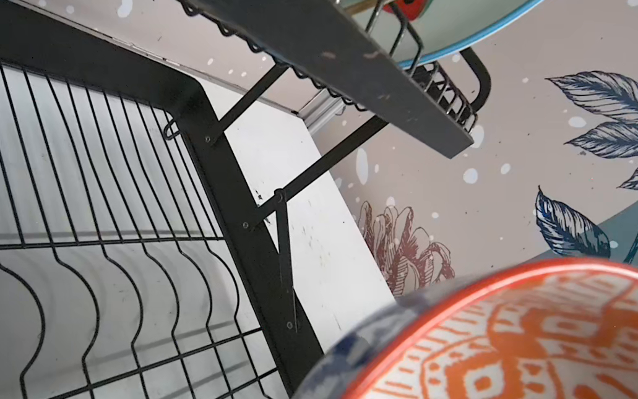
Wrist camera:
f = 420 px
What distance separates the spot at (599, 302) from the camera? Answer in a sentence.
Relative to the camera, the spot at (599, 302) sits at a depth of 10.5 cm.
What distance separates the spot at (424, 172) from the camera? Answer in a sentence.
Relative to the camera, the spot at (424, 172) sits at a depth of 78.0 cm.
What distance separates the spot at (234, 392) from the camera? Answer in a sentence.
Relative to the camera, the spot at (234, 392) sits at a depth of 32.7 cm.
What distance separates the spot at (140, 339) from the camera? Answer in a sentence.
Relative to the camera, the spot at (140, 339) sits at a depth of 28.1 cm.
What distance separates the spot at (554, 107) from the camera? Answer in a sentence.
Relative to the camera, the spot at (554, 107) sits at a depth of 68.8 cm.
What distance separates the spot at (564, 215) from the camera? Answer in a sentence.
Relative to the camera, the spot at (564, 215) sits at a depth of 67.2 cm.
